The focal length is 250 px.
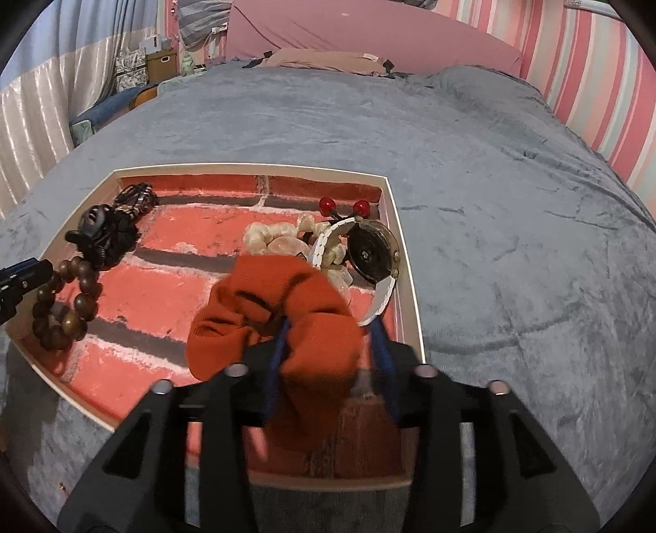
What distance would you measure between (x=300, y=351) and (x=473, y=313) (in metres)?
0.154

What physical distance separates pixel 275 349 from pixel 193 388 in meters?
0.034

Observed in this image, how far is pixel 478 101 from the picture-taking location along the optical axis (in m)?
0.703

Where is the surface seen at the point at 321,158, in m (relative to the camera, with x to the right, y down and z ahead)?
(-0.008, -0.132, 0.308)

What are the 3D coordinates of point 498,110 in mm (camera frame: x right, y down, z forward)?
(572, -503, 595)

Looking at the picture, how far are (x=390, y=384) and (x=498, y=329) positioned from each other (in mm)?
147

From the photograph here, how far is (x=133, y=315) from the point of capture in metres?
0.141

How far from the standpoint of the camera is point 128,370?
115mm

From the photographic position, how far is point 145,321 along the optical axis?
0.463ft

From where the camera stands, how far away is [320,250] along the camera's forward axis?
0.148m

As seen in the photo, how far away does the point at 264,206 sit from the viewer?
0.233 metres

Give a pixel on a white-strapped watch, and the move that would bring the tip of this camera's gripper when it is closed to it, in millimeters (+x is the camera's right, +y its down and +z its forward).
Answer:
[370,250], offset (27, -43, 35)

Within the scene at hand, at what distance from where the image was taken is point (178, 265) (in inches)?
6.96

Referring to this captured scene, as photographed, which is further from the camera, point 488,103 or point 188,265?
point 488,103

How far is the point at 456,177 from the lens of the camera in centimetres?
32.6

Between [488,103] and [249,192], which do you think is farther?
[488,103]

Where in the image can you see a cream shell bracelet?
(270,238)

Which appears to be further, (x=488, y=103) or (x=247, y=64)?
(x=247, y=64)

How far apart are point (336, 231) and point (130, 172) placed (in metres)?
0.263

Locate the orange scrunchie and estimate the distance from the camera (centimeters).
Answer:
[278,295], 11.0 centimeters
